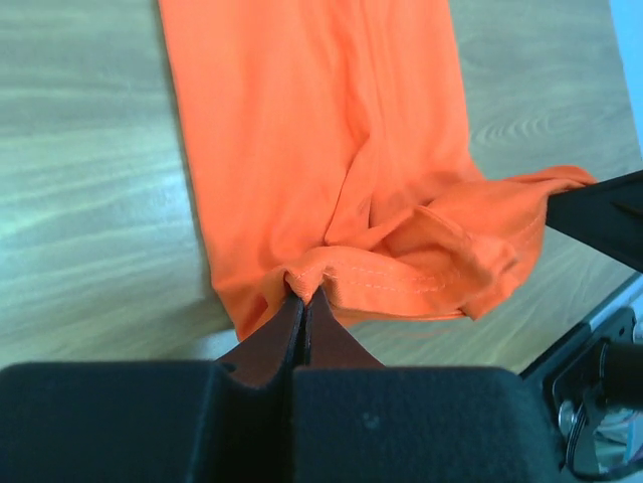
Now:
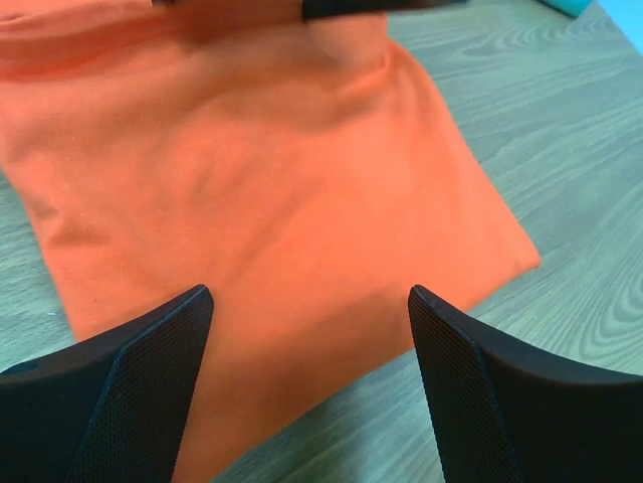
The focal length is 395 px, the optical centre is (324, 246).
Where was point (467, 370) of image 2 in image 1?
on the gripper
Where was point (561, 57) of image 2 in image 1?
out of view
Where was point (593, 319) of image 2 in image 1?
[500, 123]
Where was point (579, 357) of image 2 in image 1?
[483, 137]
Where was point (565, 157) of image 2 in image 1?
[520, 17]
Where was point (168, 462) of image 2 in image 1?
on the gripper
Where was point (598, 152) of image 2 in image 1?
[544, 29]
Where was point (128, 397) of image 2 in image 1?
on the gripper
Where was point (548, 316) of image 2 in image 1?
[473, 104]
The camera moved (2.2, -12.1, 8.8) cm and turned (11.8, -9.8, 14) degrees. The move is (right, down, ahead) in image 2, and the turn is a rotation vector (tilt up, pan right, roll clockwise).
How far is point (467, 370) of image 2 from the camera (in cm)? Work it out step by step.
In image 1: it moves with the camera, so can't triangulate
Depth ≈ 9.0 cm
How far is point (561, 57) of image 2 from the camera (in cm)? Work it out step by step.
In image 1: out of view, so can't triangulate
Depth ≈ 35.5 cm
